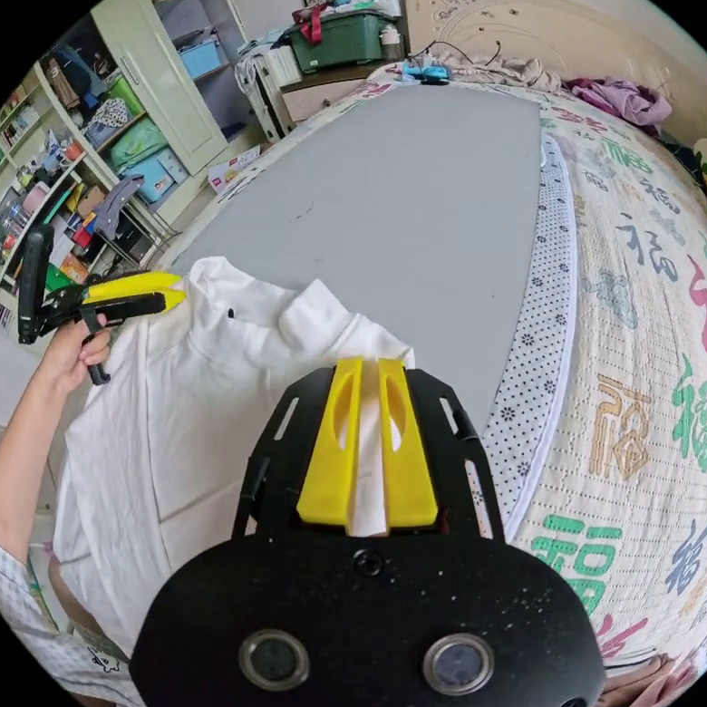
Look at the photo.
- the surface at (188, 429) distance from viewpoint: 217 millimeters
- the surface at (244, 417) depth (from camera): 207 millimeters
- the surface at (544, 516) z distance from camera: 133 millimeters
- nearer to lens (the surface at (465, 266) / the surface at (323, 233)): The surface at (465, 266)
